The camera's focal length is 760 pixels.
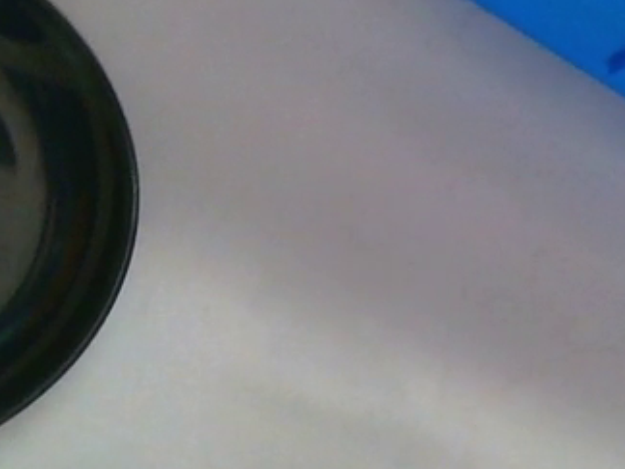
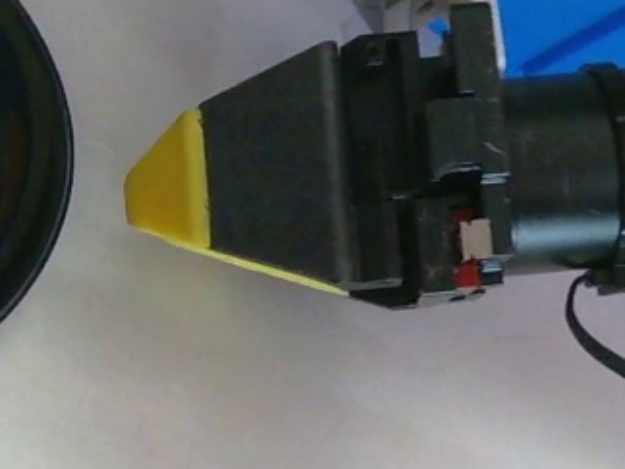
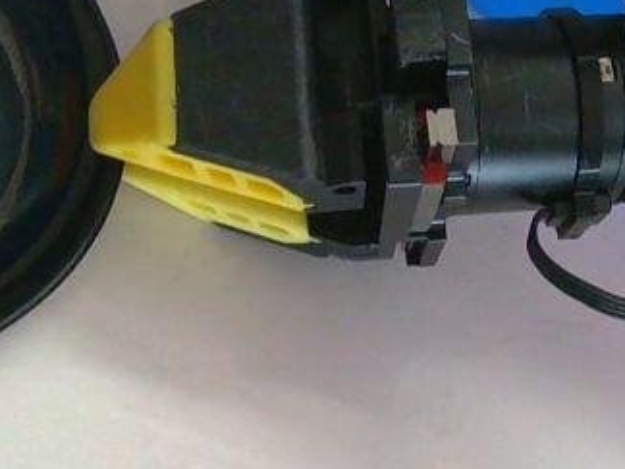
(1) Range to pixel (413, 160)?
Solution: 173 millimetres
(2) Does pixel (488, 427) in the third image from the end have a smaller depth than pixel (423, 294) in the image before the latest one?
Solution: no
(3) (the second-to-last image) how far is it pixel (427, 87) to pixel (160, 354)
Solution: 119 millimetres
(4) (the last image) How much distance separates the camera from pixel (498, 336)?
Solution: 297 millimetres
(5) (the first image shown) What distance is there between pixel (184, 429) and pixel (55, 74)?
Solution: 112 millimetres
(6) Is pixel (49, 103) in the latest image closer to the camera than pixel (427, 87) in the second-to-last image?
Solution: no
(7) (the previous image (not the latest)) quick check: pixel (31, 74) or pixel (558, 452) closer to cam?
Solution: pixel (31, 74)
